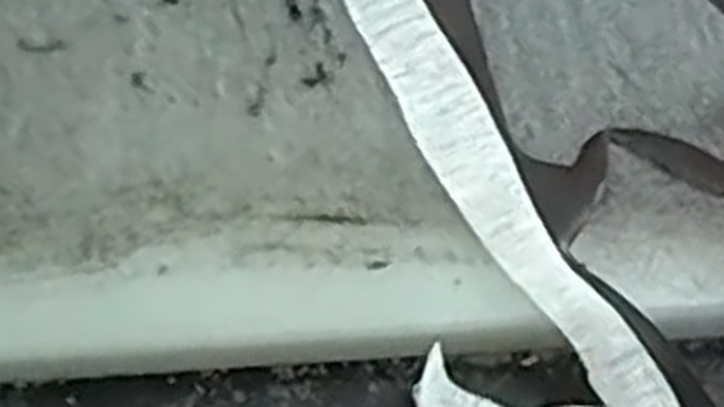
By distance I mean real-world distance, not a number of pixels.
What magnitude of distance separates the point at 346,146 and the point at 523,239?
0.248 feet

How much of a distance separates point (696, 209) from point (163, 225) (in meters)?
0.192

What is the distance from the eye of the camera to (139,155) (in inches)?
17.32

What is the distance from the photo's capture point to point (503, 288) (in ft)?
1.341

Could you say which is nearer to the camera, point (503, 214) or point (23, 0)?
point (503, 214)

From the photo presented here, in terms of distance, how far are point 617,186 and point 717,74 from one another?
0.064 meters

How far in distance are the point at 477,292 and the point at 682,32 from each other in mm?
135

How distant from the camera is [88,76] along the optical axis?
0.456m

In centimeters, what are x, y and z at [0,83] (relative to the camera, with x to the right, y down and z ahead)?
(-13.7, -4.6, 45.5)

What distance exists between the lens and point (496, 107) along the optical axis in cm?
43.8

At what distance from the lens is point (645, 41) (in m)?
0.446

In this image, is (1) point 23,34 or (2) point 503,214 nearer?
(2) point 503,214

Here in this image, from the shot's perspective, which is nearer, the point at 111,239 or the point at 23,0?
the point at 111,239

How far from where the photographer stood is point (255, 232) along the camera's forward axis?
424mm

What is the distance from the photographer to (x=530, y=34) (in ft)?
1.480

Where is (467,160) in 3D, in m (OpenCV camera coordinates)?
(0.039, -0.016, 0.427)

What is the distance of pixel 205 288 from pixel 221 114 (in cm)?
6.9

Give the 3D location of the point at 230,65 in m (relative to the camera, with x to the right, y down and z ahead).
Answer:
(-0.051, -0.053, 0.453)

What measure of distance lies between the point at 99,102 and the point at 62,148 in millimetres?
22

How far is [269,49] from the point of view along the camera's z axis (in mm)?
455

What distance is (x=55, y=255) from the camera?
425mm
